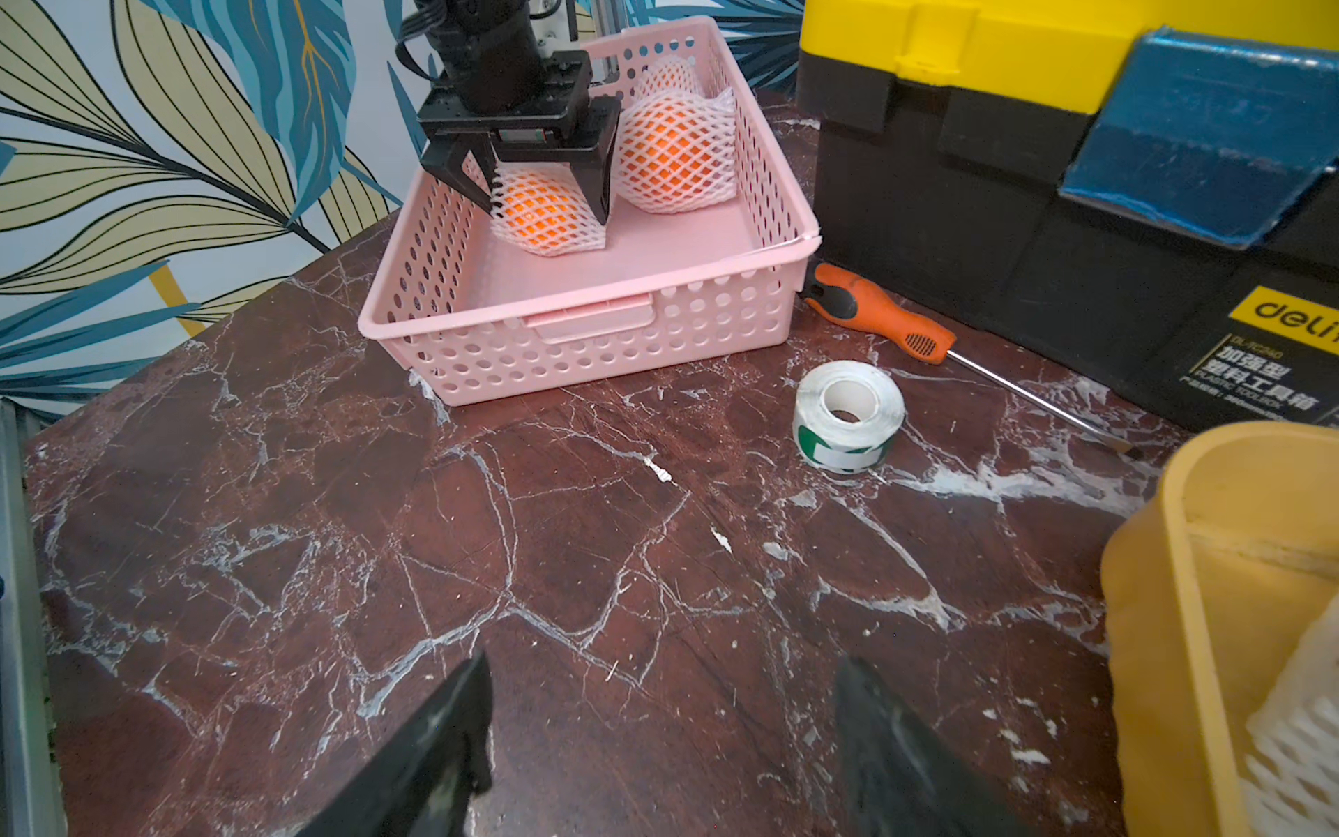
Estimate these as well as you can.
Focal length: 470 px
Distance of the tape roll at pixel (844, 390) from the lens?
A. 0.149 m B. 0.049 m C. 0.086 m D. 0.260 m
D.

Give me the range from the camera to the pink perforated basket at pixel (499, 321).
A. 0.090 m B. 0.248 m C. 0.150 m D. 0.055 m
B.

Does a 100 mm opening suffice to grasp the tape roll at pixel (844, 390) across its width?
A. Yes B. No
A.

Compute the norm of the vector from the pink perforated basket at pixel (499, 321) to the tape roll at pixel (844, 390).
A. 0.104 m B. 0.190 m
B.

